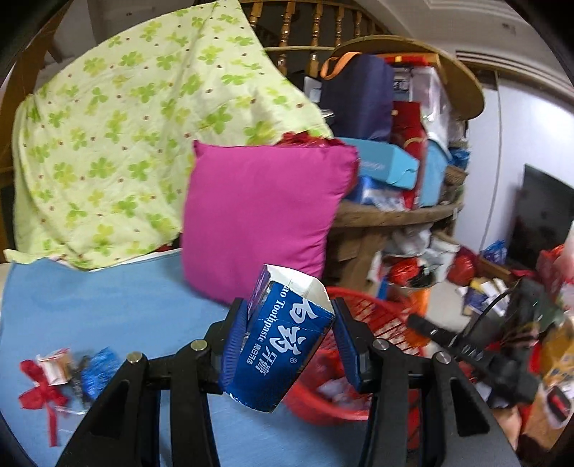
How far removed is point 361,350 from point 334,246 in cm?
49.8

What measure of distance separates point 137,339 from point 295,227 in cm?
38.7

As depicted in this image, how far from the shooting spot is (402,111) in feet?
2.006

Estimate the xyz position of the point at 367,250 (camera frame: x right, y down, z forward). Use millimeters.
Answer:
(242, 11, 626)

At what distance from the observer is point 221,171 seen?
422 mm

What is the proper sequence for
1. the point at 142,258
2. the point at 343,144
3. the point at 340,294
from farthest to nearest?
1. the point at 142,258
2. the point at 343,144
3. the point at 340,294

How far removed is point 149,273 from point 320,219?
53.8cm

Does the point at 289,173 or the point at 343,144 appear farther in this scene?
the point at 343,144

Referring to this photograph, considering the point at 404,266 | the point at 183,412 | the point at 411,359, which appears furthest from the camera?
the point at 404,266

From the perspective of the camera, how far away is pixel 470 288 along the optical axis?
131.9cm

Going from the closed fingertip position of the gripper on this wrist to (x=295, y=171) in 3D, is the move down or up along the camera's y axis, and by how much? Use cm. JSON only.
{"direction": "up", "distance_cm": 16.5}

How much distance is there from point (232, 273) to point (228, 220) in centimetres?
10.3

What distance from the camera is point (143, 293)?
0.479 metres

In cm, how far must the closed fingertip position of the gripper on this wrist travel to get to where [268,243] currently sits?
26.0

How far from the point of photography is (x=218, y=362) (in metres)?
0.071

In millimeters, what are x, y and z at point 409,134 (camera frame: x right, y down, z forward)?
(441, -401, 623)

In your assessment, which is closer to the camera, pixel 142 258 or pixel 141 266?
pixel 141 266

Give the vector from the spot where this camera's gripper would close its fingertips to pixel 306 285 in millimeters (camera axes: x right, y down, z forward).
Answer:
(12, -12, -2)

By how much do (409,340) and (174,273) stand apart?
624 mm

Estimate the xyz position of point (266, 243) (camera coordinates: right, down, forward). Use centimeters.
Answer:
(-3.5, -0.6, 38.7)

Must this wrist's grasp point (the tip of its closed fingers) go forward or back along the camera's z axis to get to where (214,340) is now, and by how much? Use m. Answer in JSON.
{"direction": "back", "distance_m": 0.049}

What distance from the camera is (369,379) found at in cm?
6.4

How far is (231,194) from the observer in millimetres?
406

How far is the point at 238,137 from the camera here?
23.98 inches

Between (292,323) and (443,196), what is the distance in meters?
1.587

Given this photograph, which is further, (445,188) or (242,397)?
(445,188)

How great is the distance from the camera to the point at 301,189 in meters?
0.365
